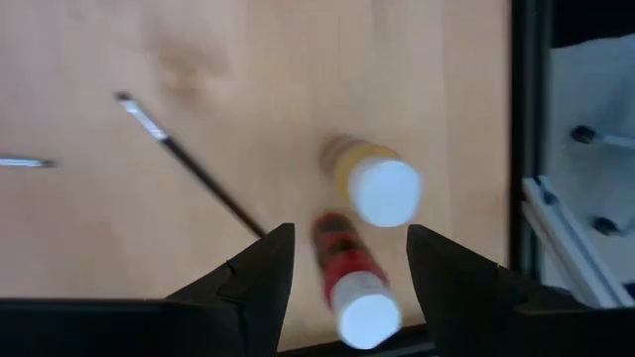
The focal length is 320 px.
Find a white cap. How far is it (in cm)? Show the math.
Position in the image: (364, 305)
Edges: (338, 325), (388, 292)
Size in pixels = sqrt((388 - 338)^2 + (325 - 292)^2) = 60 px
Real size ≈ 2.6 cm
Distance = focal length * real size / size in pixels = 320 * 2.6 / 60 = 13.9 cm
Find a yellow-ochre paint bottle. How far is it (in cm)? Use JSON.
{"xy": [378, 181], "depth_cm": 12.7}
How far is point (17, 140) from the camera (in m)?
0.193
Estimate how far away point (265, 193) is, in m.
0.220
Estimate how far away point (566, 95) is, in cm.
112.0
